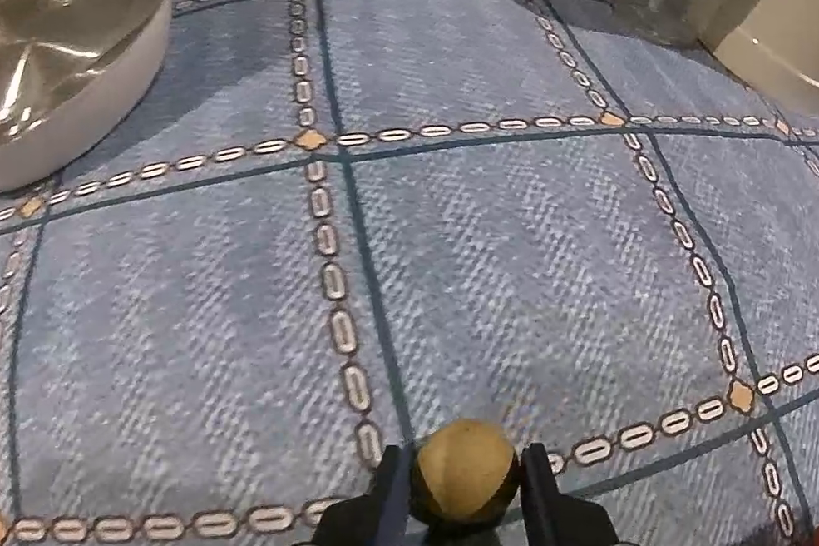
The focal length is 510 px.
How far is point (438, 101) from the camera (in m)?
0.20
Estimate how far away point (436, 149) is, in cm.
18.3
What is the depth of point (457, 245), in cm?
16.5
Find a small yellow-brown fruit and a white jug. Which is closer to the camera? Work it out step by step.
Small yellow-brown fruit: pixel (466, 473), depth ≈ 11.7 cm
White jug: pixel (799, 0), depth ≈ 20.3 cm
Compare the depths: 11.7 < 20.3
Answer: small yellow-brown fruit
